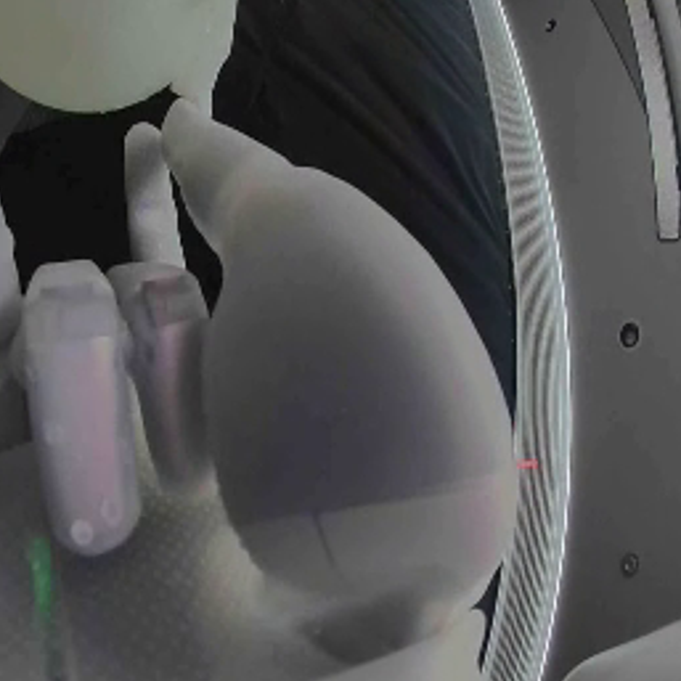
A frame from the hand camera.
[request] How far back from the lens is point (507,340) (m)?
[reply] 1.516 m.
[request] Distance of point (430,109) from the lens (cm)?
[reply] 128.2 cm.
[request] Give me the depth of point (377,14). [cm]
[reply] 114.2 cm.
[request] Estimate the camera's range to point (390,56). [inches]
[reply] 45.3 in.
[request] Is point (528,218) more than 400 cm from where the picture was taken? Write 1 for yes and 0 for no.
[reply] 0
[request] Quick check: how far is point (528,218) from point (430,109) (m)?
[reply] 0.659 m.
